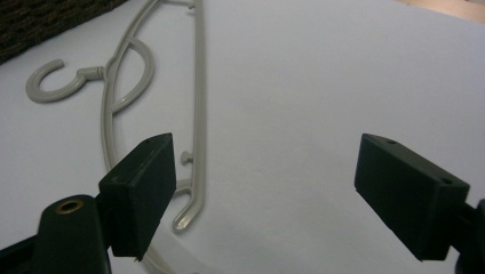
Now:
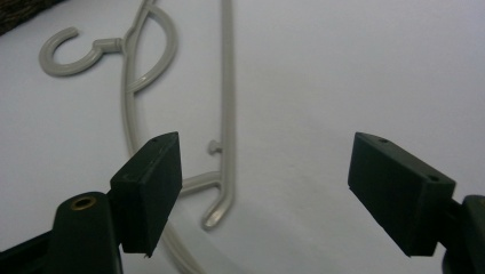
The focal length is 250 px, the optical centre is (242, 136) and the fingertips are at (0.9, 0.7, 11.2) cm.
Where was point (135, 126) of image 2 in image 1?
[113, 143]
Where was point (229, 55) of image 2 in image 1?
[201, 77]
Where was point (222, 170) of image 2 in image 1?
[193, 178]
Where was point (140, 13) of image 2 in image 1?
[121, 44]
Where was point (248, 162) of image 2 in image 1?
[218, 169]
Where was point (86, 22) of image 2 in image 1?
[71, 54]
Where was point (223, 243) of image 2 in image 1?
[195, 247]
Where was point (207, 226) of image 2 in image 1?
[178, 229]
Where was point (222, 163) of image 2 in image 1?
[193, 172]
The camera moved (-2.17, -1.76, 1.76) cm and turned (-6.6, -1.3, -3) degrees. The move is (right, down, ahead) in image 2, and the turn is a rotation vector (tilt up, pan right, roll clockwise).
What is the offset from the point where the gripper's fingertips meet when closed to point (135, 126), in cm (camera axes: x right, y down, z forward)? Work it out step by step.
Same point in image 1: (113, 143)
Lens distortion: small
Corrected for the turn = (113, 143) rotated by (6.6, 1.3, 3) degrees = (120, 108)
Disparity in y = 108 − 126 = -18 px
Pixels from centre = 108 − 136 = -28 px
Depth = (focal length × move down − pixels from centre × move ahead) ÷ disparity = (250 × (-1.76) − (-28) × 1.76) ÷ (-18) = (-440 − (-49.28)) ÷ (-18) = -390.72 ÷ (-18) = 21.7 cm
Right of the camera = (x − centre x) × depth ÷ focal length = (135 − 242) × 21.7 ÷ 250 = -9.3 cm
Down from the camera = (y − centre y) × depth ÷ focal length = (126 − 136) × 21.7 ÷ 250 = -0.9 cm
From the fingertips = (right, down, depth) − fingertips = (-9.3, -0.9, 21.7) − (0.9, 0.7, 11.2) = (-10.2, -1.6, 10.5) cm
If I closed now, would that point be between the fingertips? no
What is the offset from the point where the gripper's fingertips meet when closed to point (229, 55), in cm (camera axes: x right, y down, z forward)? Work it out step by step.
Same point in image 1: (201, 77)
Lens distortion: small
Corrected for the turn = (201, 77) rotated by (6.6, 1.3, 3) degrees = (209, 44)
Disparity in x = 209 − 229 = -20 px
Pixels from centre = 209 − 242 = -33 px
Depth = (focal length × move right − pixels from centre × move ahead) ÷ disparity = (250 × (-2.17) − (-33) × 1.76) ÷ (-20) = (-542.5 − (-58.08)) ÷ (-20) = -484.42 ÷ (-20) = 24.2 cm
Right of the camera = (x − centre x) × depth ÷ focal length = (229 − 242) × 24.2 ÷ 250 = -1.3 cm
Down from the camera = (y − centre y) × depth ÷ focal length = (55 − 136) × 24.2 ÷ 250 = -7.8 cm
From the fingertips = (right, down, depth) − fingertips = (-1.3, -7.8, 24.2) − (0.9, 0.7, 11.2) = (-2.2, -8.5, 13.0) cm
If I closed now, would that point be between the fingertips? no
